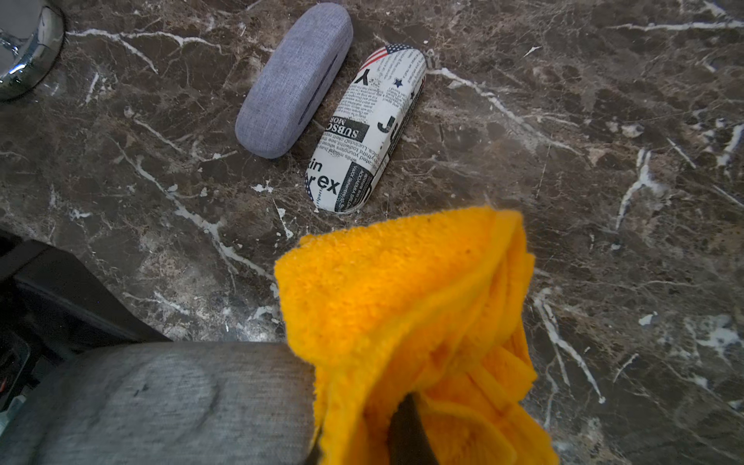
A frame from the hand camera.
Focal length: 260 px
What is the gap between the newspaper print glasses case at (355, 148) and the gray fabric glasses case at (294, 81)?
2.8 cm

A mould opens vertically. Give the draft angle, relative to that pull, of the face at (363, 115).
77 degrees

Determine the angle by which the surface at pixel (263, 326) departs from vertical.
90 degrees

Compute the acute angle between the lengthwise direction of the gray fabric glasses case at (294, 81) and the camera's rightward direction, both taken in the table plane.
60 degrees

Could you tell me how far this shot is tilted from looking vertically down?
13 degrees

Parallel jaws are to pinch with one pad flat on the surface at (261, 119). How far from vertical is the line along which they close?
7 degrees

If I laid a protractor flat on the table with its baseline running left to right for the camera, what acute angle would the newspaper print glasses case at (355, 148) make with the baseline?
62 degrees

